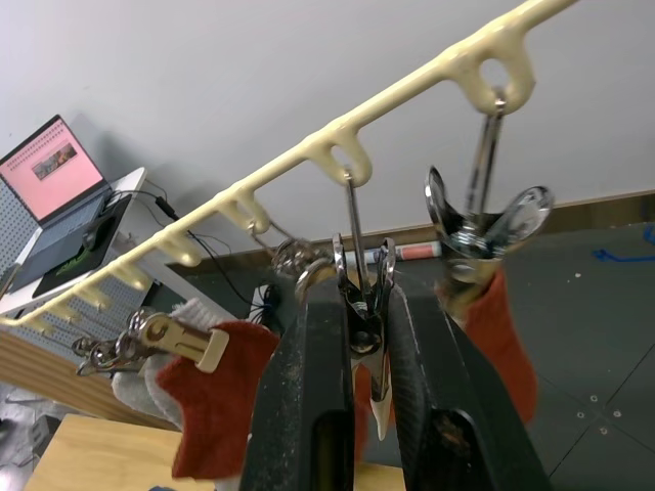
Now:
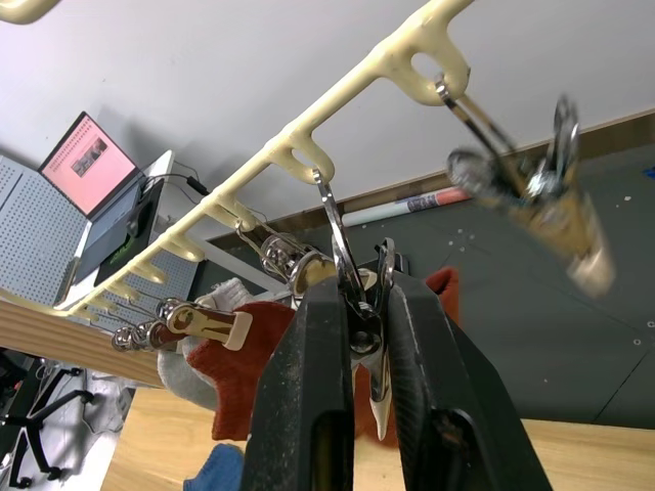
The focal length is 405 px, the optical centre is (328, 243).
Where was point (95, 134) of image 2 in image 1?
[66, 139]
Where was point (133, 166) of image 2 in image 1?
[100, 177]
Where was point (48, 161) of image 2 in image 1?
[7, 158]
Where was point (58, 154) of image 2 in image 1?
[20, 154]
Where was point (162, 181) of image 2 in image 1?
[129, 197]
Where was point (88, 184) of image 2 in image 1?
[47, 189]
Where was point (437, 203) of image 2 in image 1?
[402, 257]
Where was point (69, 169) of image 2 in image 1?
[29, 170]
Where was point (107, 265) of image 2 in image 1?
[53, 276]
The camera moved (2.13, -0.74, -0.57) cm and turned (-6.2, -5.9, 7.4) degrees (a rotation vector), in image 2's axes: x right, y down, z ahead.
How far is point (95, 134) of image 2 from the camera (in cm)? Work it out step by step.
In image 1: (66, 139)
Lens distortion: small
With the camera's turn undone = (66, 139) rotated by (6.2, 5.9, -7.4) degrees = (102, 130)
Disparity in x = 102 − 95 = 7 px, too small to triangulate
Estimated depth ≈ 115.7 cm
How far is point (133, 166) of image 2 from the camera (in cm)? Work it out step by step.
In image 1: (100, 177)
Lens distortion: small
With the camera's turn undone = (100, 177) rotated by (6.2, 5.9, -7.4) degrees = (139, 162)
Disparity in x = 139 − 133 = 6 px, too small to triangulate
Estimated depth ≈ 117.6 cm
